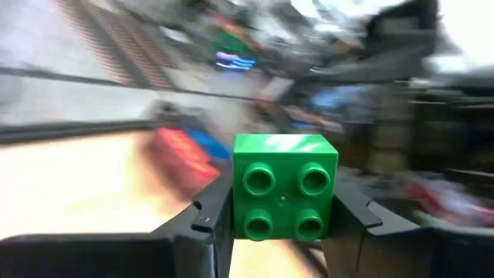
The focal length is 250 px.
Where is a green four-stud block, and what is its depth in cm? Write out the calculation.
Pixel: (285, 188)
Endpoints: (233, 187), (334, 187)
Apparent size = 334 - 233 = 101 px
Real size ≈ 3.2 cm
Distance = focal length · real size / apparent size = 250 · 3.2 / 101 = 7.9 cm
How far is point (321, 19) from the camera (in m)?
4.437
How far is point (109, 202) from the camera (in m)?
0.411
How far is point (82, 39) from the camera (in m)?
2.253
